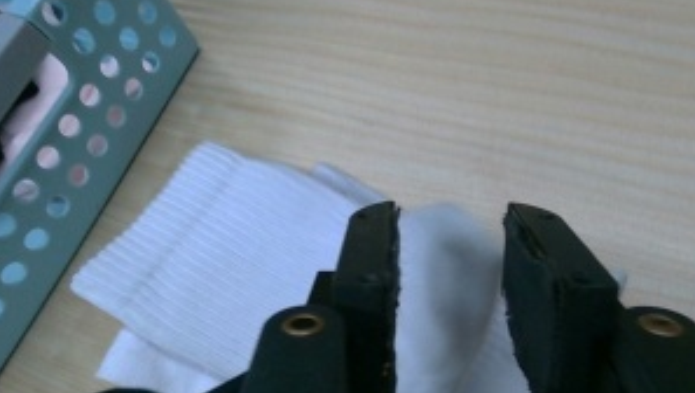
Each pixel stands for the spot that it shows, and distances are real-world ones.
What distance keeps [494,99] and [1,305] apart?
214 mm

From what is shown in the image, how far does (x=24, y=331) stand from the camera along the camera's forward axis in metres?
0.225

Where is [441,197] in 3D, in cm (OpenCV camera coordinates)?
(3.7, 0.0, 19.9)

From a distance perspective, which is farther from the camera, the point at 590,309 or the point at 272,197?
the point at 272,197

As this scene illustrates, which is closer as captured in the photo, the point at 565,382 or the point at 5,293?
the point at 565,382

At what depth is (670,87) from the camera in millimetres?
189

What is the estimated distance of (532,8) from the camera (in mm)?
224

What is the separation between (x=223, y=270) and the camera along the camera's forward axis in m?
0.188

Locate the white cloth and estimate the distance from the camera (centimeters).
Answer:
(214, 249), 19.2 centimeters

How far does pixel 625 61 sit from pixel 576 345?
0.172 m

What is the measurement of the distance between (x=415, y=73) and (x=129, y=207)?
14.2cm

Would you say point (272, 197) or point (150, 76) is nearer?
point (272, 197)

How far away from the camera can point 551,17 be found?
0.219m

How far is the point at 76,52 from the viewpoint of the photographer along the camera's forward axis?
211 millimetres

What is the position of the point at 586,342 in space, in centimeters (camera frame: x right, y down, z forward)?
(3.5, 2.1, 7.0)

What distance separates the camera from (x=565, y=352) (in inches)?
2.77

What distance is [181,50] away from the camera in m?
0.259

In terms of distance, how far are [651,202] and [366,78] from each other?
0.131 meters
